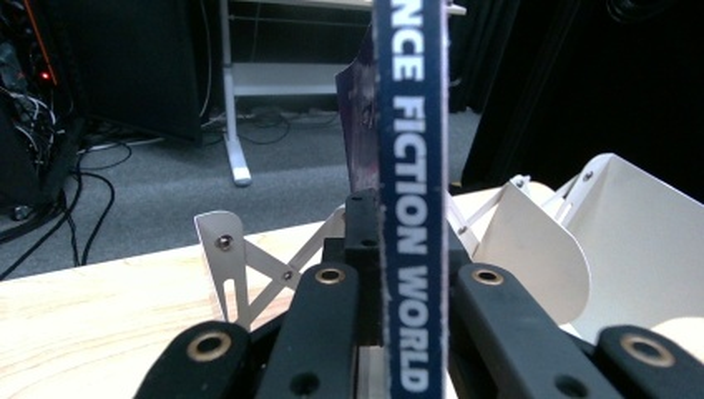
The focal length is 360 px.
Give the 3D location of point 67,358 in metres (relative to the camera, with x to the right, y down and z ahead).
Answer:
(-0.223, 0.123, 0.279)

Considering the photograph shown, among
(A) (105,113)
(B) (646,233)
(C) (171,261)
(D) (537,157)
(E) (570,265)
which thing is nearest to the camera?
(E) (570,265)

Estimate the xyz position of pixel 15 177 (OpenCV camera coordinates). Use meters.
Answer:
(-1.054, -0.072, 1.121)

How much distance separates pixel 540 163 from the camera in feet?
4.24

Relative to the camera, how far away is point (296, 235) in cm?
41.9

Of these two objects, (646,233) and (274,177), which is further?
(274,177)

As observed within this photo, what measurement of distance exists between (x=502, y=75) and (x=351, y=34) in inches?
33.48

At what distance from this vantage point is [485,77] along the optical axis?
2.40m

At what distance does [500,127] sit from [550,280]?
4.011ft

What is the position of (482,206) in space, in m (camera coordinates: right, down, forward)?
(0.109, 0.006, 0.303)

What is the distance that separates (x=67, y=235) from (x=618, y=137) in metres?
1.74

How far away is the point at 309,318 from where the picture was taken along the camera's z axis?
0.06 meters

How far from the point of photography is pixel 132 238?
121.6cm

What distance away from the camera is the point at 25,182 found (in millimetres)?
1141

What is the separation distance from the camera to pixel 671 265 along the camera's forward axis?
0.28 meters

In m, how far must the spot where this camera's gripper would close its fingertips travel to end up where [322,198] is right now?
1.43

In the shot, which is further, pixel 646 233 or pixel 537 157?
pixel 537 157

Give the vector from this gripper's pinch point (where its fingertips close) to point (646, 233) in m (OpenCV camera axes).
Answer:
(0.230, 0.020, 0.177)

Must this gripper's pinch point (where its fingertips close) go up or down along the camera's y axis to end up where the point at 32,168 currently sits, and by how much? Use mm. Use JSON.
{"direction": "up", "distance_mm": 107}

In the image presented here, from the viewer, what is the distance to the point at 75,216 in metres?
1.26

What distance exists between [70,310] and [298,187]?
1.27m

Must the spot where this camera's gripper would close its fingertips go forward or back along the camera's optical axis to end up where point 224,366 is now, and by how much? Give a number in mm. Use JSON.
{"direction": "back", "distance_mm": 60}

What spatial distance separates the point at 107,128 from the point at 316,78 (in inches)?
40.25

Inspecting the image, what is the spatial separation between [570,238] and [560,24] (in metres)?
1.14

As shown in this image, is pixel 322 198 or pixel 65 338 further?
pixel 322 198

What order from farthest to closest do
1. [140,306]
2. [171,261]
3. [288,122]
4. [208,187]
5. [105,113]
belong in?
[288,122], [105,113], [208,187], [171,261], [140,306]

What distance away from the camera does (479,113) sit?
8.230 feet
